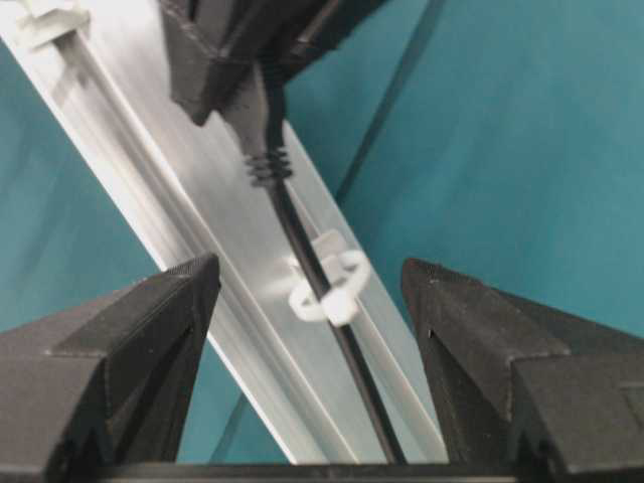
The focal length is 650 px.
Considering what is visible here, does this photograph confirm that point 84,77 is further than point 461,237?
No

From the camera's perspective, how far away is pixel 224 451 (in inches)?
9.59

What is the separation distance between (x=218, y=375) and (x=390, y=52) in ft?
0.452

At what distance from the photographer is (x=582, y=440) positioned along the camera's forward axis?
0.230 feet

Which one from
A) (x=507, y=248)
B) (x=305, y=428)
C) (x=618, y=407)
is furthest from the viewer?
(x=507, y=248)

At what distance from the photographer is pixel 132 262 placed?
0.746 feet

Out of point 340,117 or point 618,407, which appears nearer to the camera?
point 618,407

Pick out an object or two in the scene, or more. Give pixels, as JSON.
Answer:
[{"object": "cable", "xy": [300, 233]}]

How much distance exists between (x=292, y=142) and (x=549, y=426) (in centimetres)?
16.0

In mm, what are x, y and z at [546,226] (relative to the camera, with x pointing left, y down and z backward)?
(-98, -10, -279)

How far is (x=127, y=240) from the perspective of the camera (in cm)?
22.7

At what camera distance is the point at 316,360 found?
23.3 centimetres

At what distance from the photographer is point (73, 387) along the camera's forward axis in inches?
3.02

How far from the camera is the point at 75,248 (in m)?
0.222

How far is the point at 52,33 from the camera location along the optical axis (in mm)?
183

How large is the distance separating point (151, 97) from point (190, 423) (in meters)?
0.116

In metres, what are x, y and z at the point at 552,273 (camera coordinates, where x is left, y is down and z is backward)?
(-0.101, 0.010, -0.282)

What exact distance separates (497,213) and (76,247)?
0.540ft
